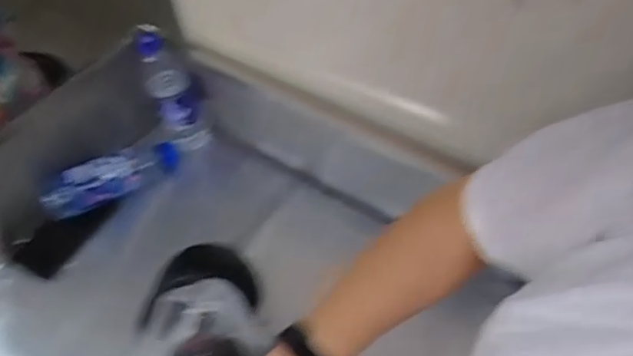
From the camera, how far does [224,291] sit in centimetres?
57.9

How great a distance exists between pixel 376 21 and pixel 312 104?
0.568 feet

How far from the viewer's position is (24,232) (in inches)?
32.98

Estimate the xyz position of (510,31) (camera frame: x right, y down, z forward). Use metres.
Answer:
(0.178, -0.134, 0.492)

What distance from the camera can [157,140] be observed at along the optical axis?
3.089 feet

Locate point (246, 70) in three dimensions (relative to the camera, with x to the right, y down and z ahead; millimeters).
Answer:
(-100, -156, 775)

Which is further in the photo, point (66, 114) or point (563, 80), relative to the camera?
point (66, 114)

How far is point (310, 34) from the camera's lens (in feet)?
2.357

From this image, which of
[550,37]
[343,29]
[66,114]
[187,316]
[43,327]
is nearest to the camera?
[550,37]

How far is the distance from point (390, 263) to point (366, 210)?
1.274 feet

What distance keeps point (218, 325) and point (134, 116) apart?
468mm

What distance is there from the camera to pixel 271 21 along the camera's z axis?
72.3 cm

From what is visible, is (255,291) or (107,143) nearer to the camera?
(255,291)

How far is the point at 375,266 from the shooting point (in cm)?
43.1

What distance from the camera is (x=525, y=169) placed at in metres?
0.355

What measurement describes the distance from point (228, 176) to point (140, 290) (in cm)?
22.6

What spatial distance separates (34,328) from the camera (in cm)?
76.5

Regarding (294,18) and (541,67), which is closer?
(541,67)

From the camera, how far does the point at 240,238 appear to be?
2.699 ft

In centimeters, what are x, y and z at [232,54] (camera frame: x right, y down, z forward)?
(-12.6, -18.5, 80.3)

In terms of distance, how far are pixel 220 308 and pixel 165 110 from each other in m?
0.413

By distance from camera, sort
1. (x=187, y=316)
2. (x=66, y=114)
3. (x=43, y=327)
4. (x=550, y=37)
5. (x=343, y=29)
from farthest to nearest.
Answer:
(x=66, y=114) → (x=43, y=327) → (x=343, y=29) → (x=187, y=316) → (x=550, y=37)

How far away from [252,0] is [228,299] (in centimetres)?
38.3
